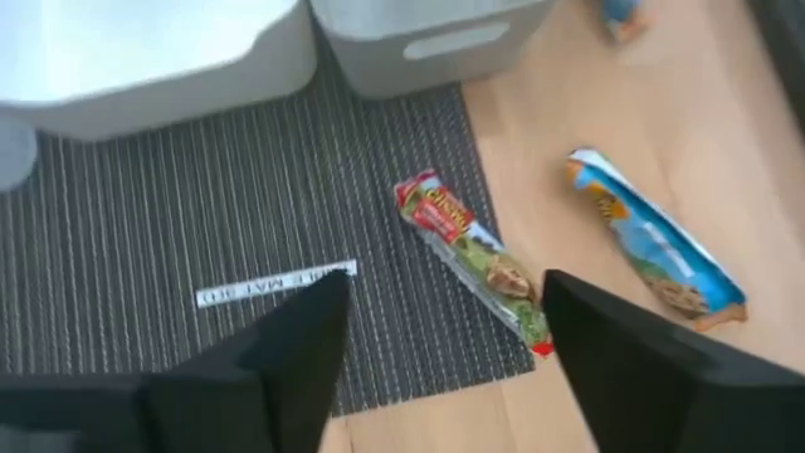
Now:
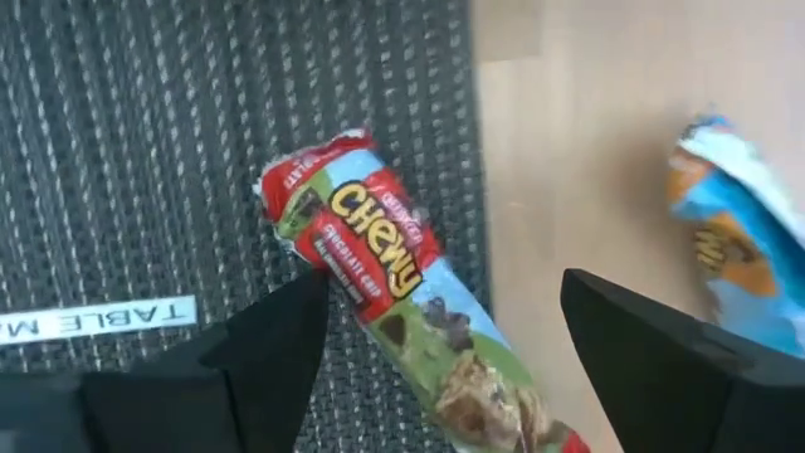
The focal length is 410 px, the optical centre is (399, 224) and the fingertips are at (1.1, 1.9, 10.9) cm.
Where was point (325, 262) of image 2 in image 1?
[427, 219]
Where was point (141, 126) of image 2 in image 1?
[330, 183]
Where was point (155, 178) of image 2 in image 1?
[336, 206]
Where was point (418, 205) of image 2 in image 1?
[460, 201]
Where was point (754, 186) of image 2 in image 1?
[602, 168]
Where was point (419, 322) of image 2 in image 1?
[472, 242]
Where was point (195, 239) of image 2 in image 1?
[355, 231]
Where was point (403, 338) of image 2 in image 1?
[466, 247]
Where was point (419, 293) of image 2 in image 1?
[469, 232]
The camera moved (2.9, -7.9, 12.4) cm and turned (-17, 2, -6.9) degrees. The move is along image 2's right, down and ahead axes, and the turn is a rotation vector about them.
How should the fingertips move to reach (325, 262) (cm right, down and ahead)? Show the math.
Match in image 1: (427, 219)
Lens distortion: small
With the camera's turn undone = (427, 219) rotated by (17, -2, 6.9) degrees = (422, 96)
Shift in y = 96 − 262 = -166 px
Pixels from centre = 96 − 224 = -128 px
Depth = (focal length × move down − pixels from centre × move ahead) ÷ shift = (410 × (-7.9) − (-128) × 12.4) ÷ (-166) = (-3239 − (-1587.2)) ÷ (-166) = -1651.8 ÷ (-166) = 10.0 cm
Right of the camera = (x − centre x) × depth ÷ focal length = (325 − 399) × 10.0 ÷ 410 = -1.8 cm
Down from the camera = (y − centre y) × depth ÷ focal length = (262 − 224) × 10.0 ÷ 410 = 0.9 cm
From the fingertips = (right, down, depth) − fingertips = (-1.8, 0.9, 10.0) − (1.1, 1.9, 10.9) = (-2.9, -1.0, -0.9) cm
Would closing now pinch that exact spot? maybe
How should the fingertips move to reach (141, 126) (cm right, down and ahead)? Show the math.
Match in image 1: (330, 183)
Lens distortion: small
With the camera's turn undone = (330, 183) rotated by (17, -2, 6.9) degrees = (323, 42)
Shift in x = 323 − 141 = 182 px
Pixels from centre = 323 − 399 = -76 px
Depth = (focal length × move right − pixels from centre × move ahead) ÷ shift = (410 × 2.9 − (-76) × 12.4) ÷ 182 = (1189 − (-942.4)) ÷ 182 = 2131.4 ÷ 182 = 11.7 cm
Right of the camera = (x − centre x) × depth ÷ focal length = (141 − 399) × 11.7 ÷ 410 = -7.4 cm
Down from the camera = (y − centre y) × depth ÷ focal length = (126 − 224) × 11.7 ÷ 410 = -2.8 cm
From the fingertips = (right, down, depth) − fingertips = (-7.4, -2.8, 11.7) − (1.1, 1.9, 10.9) = (-8.5, -4.7, 0.8) cm
Would closing now pinch that exact spot? no
